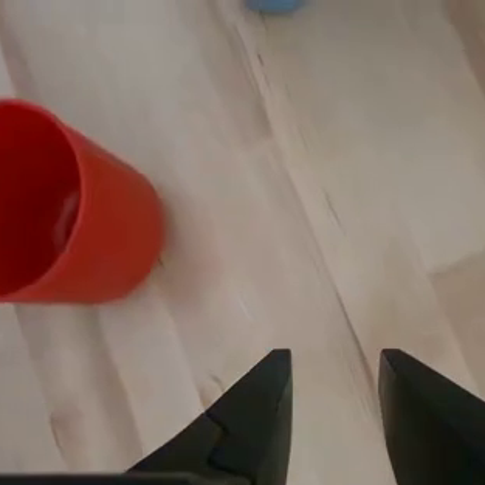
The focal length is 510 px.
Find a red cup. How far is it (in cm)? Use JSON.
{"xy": [36, 227], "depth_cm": 28.0}
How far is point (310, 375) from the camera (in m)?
0.270
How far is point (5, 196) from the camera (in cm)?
25.3
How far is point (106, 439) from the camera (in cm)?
28.7
